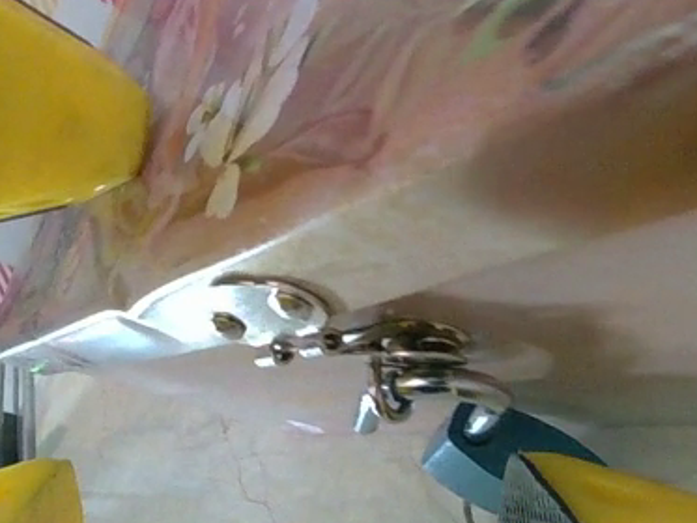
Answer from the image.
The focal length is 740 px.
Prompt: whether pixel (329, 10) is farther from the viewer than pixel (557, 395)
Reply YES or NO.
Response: NO

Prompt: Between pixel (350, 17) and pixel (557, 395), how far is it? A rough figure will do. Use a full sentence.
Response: Pixel (350, 17) lies at a distance from pixel (557, 395) of about 3 inches.

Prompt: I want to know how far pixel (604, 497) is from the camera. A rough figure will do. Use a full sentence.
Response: In this image, the depth of pixel (604, 497) is roughly 3 inches.

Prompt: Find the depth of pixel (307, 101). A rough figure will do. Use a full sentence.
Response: Looking through the camera, pixel (307, 101) is about 3 inches away.

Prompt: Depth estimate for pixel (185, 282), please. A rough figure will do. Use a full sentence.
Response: Measured from the camera, pixel (185, 282) is 4 inches away.

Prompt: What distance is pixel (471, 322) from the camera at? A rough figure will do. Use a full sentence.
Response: Pixel (471, 322) lies at roughly 4 inches from the camera.

